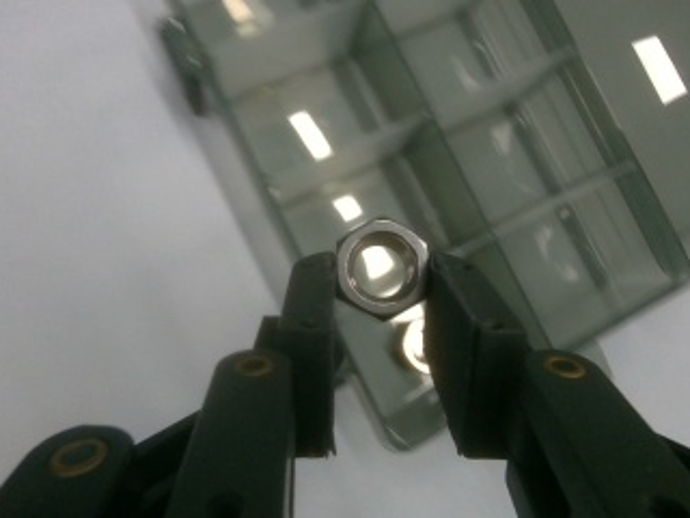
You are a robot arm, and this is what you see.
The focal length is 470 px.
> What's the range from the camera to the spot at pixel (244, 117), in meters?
~0.193 m.
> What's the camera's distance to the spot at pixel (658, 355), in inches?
~8.4 in.
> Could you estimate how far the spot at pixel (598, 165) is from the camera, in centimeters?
~21.4 cm.
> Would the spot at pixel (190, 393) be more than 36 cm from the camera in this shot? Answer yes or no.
No.
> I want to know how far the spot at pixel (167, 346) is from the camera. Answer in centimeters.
~17.9 cm.
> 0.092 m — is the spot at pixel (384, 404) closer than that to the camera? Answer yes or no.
No.
